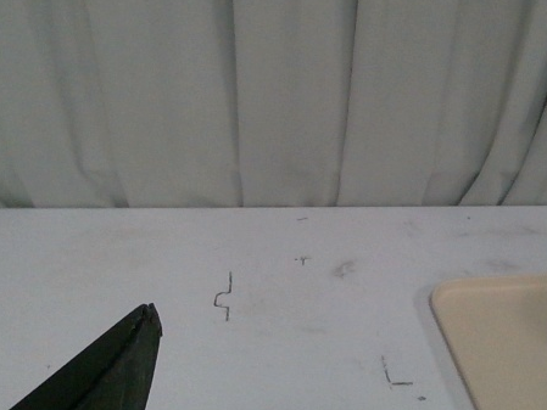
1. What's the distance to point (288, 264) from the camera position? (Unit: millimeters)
Roughly 524 mm from the viewpoint.
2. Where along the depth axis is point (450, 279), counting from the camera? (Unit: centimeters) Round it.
Somewhere near 50 cm.
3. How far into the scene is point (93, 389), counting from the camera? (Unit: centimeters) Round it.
About 8 cm.
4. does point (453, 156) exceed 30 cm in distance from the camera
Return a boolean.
True
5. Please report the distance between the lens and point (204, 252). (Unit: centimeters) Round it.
55 cm from the camera.
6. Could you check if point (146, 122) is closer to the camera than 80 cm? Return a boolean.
True
